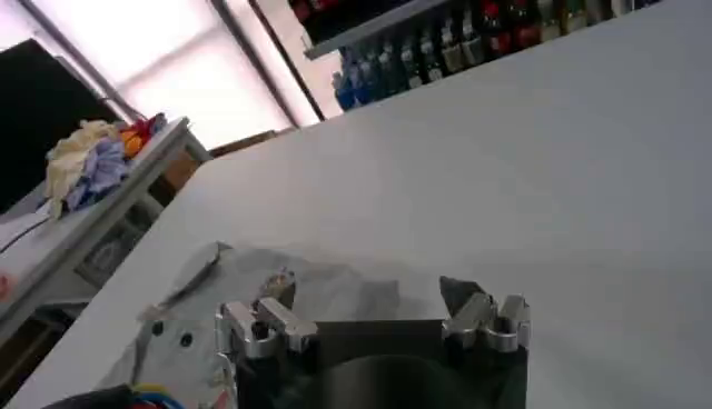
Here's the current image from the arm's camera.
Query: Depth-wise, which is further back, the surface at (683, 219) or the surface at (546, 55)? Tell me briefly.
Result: The farther one is the surface at (546, 55).
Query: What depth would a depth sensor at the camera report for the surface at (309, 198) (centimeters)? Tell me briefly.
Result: About 46.2 cm from the camera.
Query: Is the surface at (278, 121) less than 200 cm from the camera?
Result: no
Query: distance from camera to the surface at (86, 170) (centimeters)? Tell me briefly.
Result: It's 99.8 cm away.
